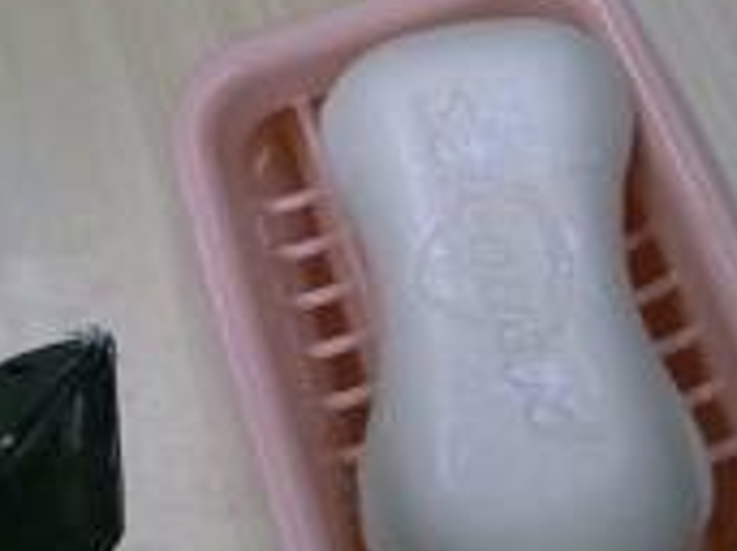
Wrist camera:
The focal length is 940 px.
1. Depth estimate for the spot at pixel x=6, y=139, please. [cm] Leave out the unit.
20.6
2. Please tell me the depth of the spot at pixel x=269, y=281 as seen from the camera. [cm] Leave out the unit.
15.5
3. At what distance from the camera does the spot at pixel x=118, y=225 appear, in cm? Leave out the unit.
19.6
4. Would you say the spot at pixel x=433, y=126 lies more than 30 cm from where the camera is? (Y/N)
N
